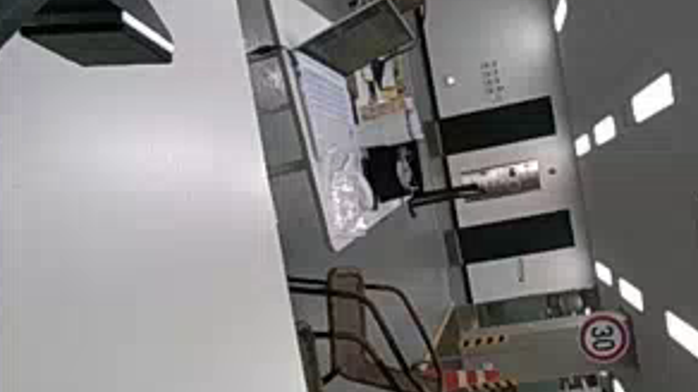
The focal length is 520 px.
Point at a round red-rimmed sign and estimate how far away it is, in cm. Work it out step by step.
Position in the image: (605, 335)
Opposite edges: (605, 314), (605, 362)
Apparent span = 362 − 314 = 48 px
Actual span ≈ 43.5 cm
Distance from the camera = focal length × actual span ÷ apparent span = 520 × 43.5 ÷ 48 = 471.2 cm
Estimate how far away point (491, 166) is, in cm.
982.5
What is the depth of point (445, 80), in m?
9.69
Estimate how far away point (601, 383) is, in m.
9.94
